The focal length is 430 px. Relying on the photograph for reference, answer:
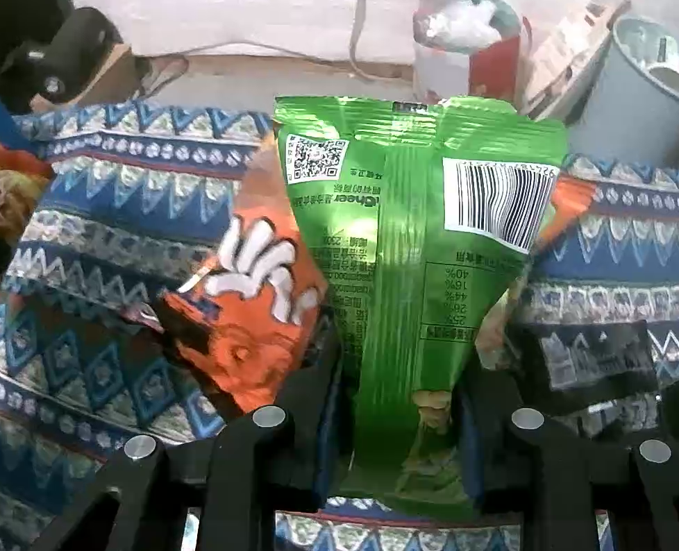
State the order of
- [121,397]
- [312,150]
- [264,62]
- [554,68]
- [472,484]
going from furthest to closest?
[264,62] > [554,68] > [121,397] > [312,150] > [472,484]

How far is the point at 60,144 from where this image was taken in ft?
1.03

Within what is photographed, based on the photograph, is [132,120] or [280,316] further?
[132,120]

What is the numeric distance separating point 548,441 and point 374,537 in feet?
0.59

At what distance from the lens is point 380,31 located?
763mm

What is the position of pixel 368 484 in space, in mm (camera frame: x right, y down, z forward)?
(6, 55, 103)

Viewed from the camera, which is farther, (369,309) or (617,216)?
(617,216)

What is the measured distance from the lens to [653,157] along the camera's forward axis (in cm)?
61.6

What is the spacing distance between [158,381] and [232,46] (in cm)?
84.7

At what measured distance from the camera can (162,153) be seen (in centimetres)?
29.9

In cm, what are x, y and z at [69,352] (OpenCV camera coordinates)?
(-18.1, 5.5, 24.2)

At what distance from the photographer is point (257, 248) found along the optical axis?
0.20m

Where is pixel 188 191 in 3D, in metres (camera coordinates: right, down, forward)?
(-0.110, -0.057, 0.292)

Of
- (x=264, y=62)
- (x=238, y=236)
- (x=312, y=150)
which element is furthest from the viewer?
(x=264, y=62)

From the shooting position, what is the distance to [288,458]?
0.246ft

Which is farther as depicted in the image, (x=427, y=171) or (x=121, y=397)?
(x=121, y=397)

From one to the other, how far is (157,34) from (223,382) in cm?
94.5

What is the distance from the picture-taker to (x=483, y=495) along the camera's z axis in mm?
65

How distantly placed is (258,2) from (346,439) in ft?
2.91

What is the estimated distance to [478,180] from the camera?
0.284 feet

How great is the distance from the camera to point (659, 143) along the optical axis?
574mm

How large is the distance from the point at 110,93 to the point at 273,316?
0.90 metres

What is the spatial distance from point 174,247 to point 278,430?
0.23 meters
